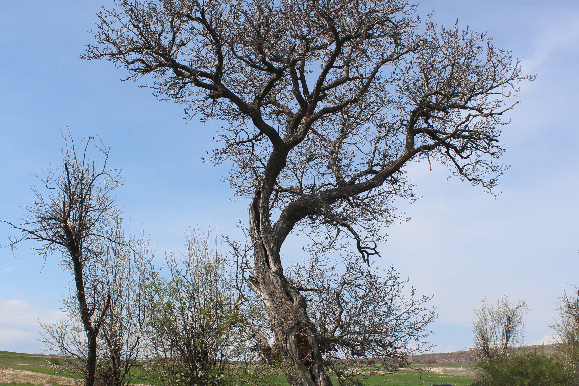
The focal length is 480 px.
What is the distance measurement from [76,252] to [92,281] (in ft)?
5.59

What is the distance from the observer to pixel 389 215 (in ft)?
48.3

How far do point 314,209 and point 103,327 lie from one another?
6787 millimetres

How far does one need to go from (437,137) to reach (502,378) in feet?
27.4

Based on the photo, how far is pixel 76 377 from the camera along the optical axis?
37.7 ft

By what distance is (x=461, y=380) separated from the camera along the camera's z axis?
7041cm

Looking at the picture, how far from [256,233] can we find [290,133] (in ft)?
10.7

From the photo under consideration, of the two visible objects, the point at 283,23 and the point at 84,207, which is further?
the point at 283,23

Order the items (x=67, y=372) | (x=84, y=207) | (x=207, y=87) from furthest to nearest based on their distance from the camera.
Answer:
(x=207, y=87)
(x=67, y=372)
(x=84, y=207)

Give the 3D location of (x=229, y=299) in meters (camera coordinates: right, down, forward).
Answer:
(-1.10, 1.97, 8.88)

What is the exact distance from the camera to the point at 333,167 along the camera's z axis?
15.2 meters

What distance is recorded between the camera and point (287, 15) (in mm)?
13322

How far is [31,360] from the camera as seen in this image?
78816mm

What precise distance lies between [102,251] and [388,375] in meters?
7.72

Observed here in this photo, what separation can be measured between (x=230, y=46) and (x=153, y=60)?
2.07 meters

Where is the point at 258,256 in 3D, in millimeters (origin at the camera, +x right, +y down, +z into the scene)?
(-841, 1742, 13176)

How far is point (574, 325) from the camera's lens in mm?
20499

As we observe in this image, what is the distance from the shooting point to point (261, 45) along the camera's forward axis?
507 inches

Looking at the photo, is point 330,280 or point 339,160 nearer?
point 330,280

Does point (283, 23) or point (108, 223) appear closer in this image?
point (108, 223)

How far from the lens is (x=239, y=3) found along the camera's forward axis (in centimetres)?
1315

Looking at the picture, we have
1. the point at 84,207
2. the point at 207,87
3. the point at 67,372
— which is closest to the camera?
the point at 84,207

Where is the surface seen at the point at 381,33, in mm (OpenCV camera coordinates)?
(2658, -4602, 13890)
